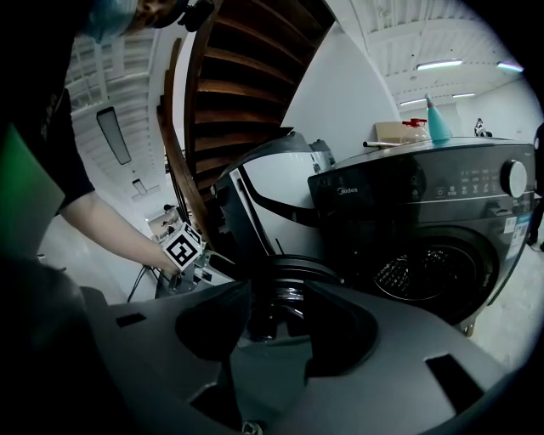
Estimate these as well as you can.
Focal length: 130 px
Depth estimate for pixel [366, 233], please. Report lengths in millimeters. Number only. 267
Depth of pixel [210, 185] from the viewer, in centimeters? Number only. 155.7
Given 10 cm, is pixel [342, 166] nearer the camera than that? no
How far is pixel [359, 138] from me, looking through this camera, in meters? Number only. 1.152
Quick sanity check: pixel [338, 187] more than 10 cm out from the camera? yes
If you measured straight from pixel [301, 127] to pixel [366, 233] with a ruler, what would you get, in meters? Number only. 1.705
